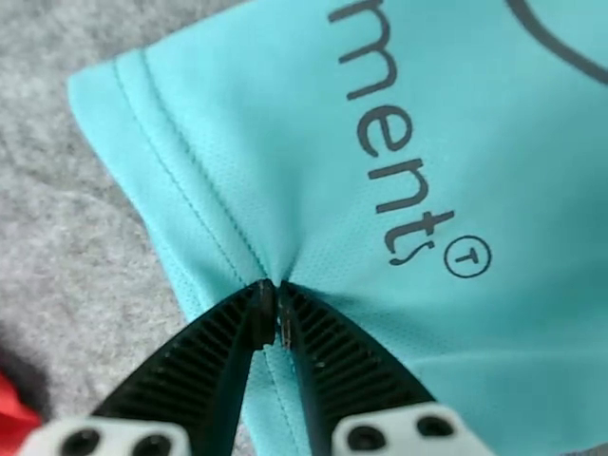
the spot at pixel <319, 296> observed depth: 122 mm
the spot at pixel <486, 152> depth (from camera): 108 mm
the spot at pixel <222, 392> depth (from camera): 90 mm
